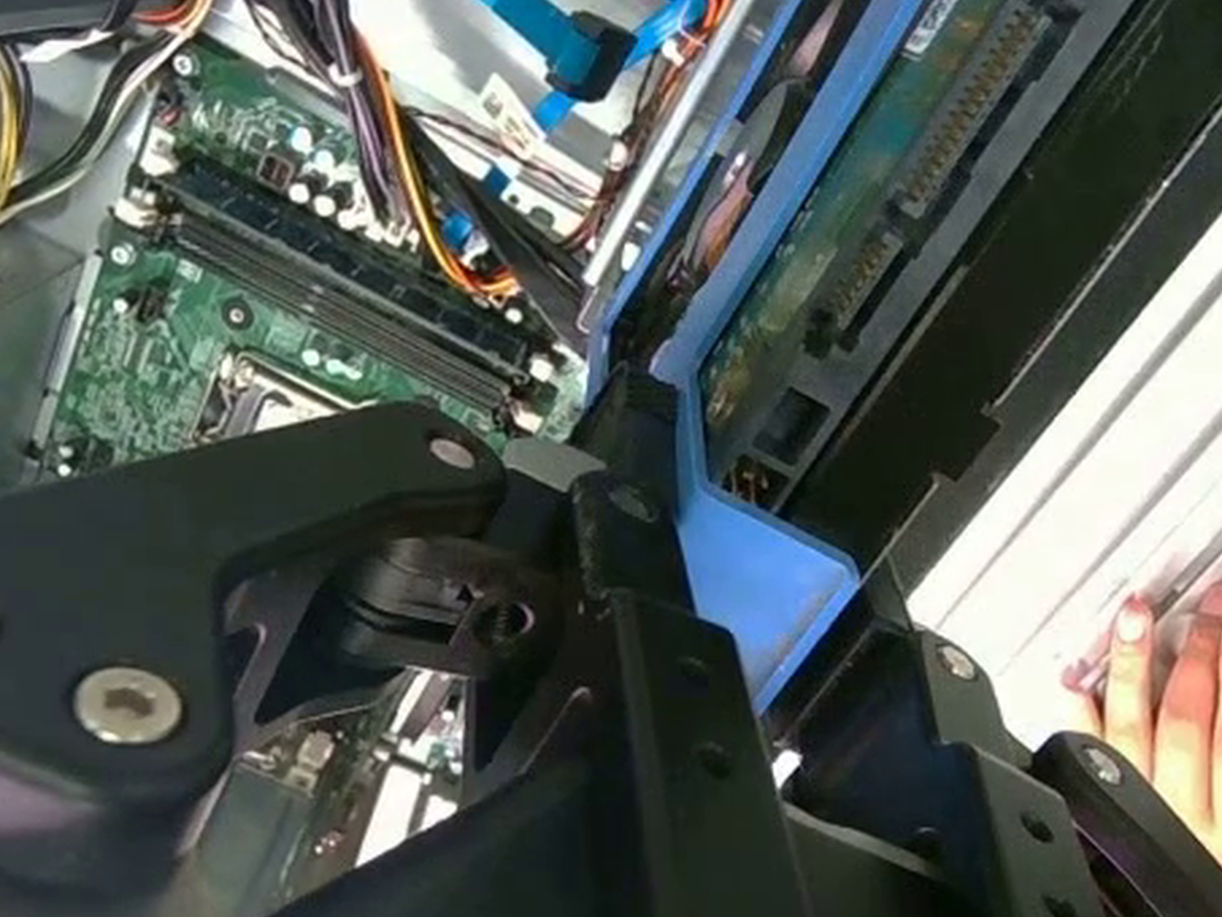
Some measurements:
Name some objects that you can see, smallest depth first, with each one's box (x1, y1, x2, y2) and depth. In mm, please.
green circuit board: [170, 43, 365, 206], 360 mm
green circuit board: [43, 230, 581, 476], 399 mm

